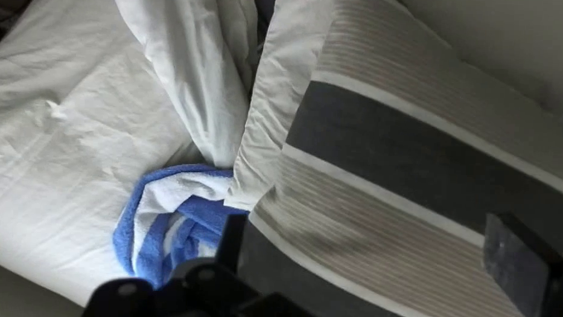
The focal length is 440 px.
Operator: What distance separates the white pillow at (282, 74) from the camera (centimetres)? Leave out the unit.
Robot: 53.2
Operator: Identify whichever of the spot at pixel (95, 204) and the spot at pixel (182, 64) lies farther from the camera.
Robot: spot at pixel (95, 204)
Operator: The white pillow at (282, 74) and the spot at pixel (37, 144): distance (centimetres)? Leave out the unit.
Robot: 36.8
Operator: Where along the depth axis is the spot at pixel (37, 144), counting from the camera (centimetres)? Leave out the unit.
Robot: 63.0
